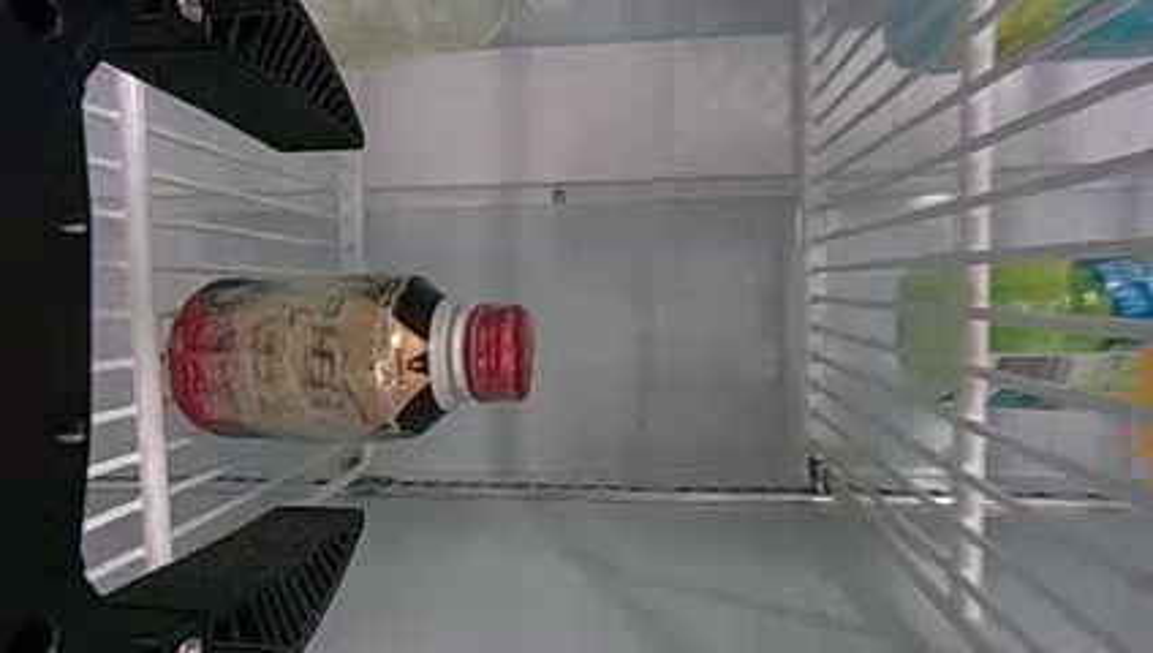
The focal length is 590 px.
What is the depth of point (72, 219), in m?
0.075
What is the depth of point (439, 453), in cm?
41.0
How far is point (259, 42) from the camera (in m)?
0.136
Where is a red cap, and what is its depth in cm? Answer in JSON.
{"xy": [498, 355], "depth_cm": 21.4}
